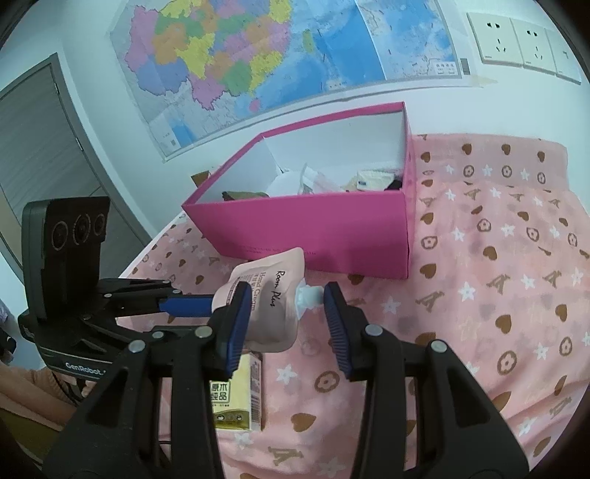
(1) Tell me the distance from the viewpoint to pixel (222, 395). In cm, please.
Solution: 14.0
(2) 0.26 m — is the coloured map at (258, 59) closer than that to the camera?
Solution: No
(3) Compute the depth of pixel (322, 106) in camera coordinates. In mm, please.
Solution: 346
